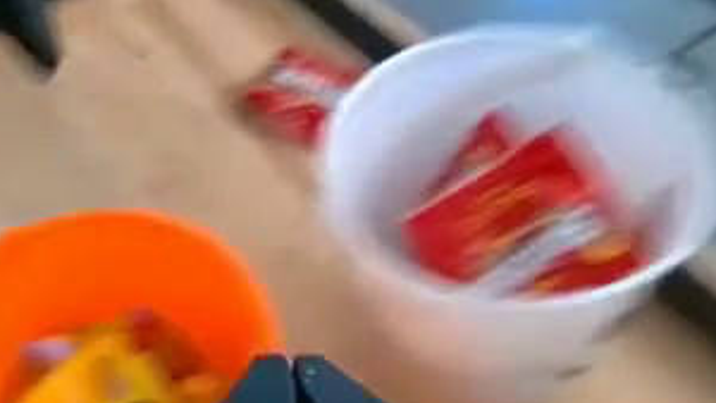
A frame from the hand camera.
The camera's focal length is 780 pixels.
in the picture how much farther away point (151,113) is than point (626,101)
The camera's distance to point (151,113) is greater than its distance to point (626,101) by 16.4 centimeters.
How much distance separates the camera from point (25,330)?
Along the camera's viewing axis, point (25,330) is 31.4 centimeters out.
Please report how much more distance separates the camera from point (662,401) than from point (299,399).
Point (662,401) sits deeper in the scene than point (299,399), by 28.1 centimeters.
What's the distance to point (676,22) from the camera position?
The camera is separated from point (676,22) by 190.2 centimeters.
Would you say point (442,44) lies more than 78 centimeters from where the camera is? True or false?
false
